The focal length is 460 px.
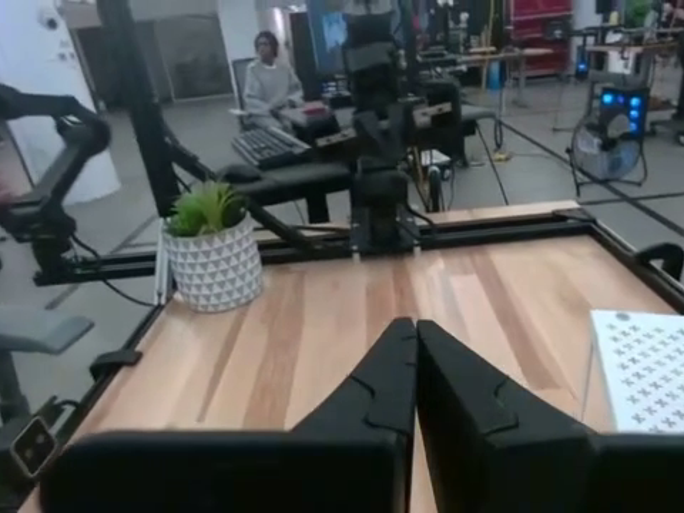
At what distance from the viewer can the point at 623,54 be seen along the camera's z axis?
418.7cm

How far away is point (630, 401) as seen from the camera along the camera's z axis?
27.6 centimetres

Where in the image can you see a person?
[272,86]

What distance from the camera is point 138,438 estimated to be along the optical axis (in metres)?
0.04

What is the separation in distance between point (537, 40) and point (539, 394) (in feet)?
17.49

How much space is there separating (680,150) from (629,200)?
1474mm

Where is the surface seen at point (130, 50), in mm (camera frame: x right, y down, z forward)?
(-316, -308, 714)

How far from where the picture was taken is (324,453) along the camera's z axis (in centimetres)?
3.5

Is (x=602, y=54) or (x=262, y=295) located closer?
(x=262, y=295)

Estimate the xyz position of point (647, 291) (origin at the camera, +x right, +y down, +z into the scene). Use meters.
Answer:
(0.429, 0.049, 0.622)

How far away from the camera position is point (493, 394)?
6.7 centimetres

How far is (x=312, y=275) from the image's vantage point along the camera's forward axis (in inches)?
31.36

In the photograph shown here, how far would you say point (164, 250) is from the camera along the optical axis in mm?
786

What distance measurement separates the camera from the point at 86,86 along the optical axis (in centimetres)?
378.8

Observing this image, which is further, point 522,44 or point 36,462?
point 522,44

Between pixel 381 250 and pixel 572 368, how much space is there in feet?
1.28

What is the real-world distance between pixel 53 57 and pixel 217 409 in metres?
4.05

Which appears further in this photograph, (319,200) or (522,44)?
(522,44)
